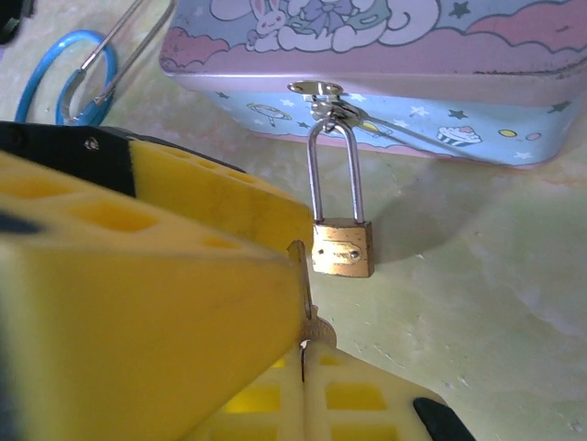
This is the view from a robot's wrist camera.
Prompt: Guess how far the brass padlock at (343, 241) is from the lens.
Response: Around 16.5 cm.

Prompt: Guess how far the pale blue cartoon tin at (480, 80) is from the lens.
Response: Around 10.0 cm.

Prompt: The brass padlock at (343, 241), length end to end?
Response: Estimated 7.2 cm.

